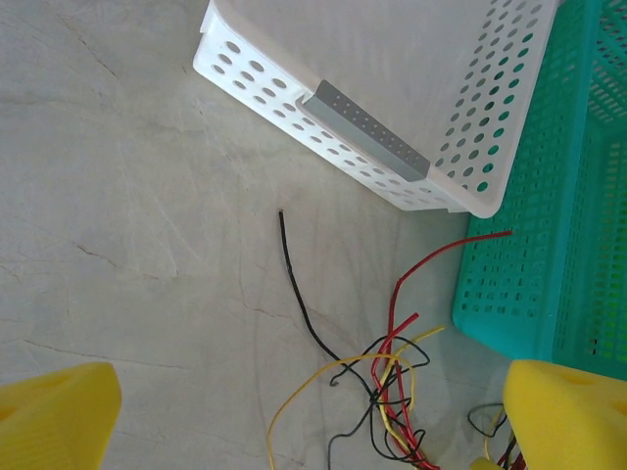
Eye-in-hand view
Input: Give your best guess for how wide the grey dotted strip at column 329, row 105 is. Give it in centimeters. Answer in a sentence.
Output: The width of the grey dotted strip at column 329, row 105 is 1.6 centimeters.
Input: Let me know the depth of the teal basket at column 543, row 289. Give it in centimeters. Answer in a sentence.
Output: The teal basket at column 543, row 289 appears at a camera distance of 23.9 centimeters.
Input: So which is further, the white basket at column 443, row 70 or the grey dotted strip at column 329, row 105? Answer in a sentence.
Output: Between the grey dotted strip at column 329, row 105 and the white basket at column 443, row 70, the one that lies farther from the camera is the white basket.
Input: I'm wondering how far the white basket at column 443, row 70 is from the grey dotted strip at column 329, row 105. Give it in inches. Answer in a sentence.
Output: The real-world distance between the grey dotted strip at column 329, row 105 and the white basket at column 443, row 70 is approximately 8.1 inches.
